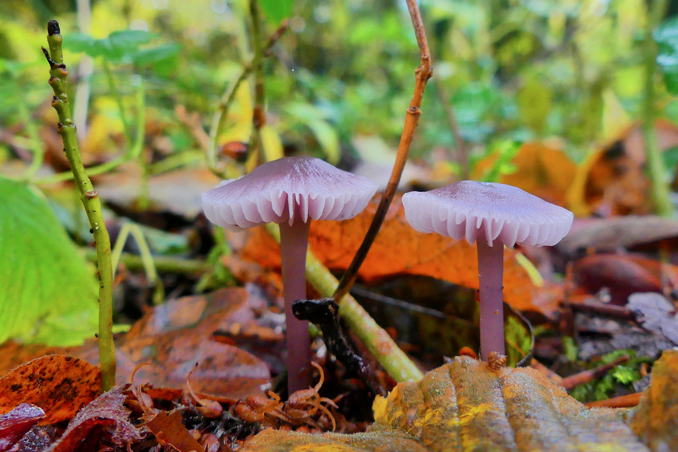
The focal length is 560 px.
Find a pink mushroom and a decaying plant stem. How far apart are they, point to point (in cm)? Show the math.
Pink mushroom: pixel (293, 218), depth ≈ 13.2 cm
Decaying plant stem: pixel (86, 199), depth ≈ 11.3 cm
Gap across the image ≈ 4.0 cm
Depth gap = 13.2 − 11.3 = 1.9 cm
Distance = √(gap across the image² + depth gap²) = √(4.0² + 1.9²) = 4.4 cm
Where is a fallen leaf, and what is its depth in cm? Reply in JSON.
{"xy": [398, 255], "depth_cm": 16.8}
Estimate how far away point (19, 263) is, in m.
0.150
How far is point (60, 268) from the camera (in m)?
0.162
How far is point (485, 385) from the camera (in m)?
0.111
